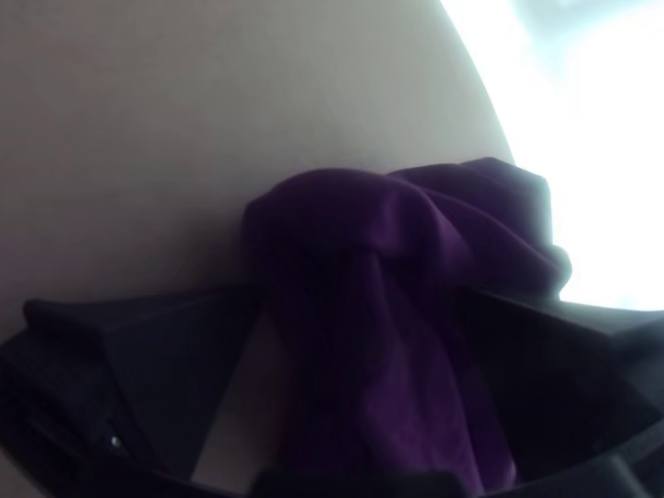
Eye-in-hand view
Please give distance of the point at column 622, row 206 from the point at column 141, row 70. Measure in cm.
72.5 centimeters.
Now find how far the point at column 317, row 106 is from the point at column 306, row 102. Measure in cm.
0.8 centimeters.
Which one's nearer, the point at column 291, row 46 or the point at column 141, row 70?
The point at column 141, row 70.
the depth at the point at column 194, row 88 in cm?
11.2 centimeters.
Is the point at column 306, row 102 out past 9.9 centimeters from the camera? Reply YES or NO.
YES.
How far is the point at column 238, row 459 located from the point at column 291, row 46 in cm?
20.3 centimeters.
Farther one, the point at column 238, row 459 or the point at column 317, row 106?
The point at column 317, row 106.
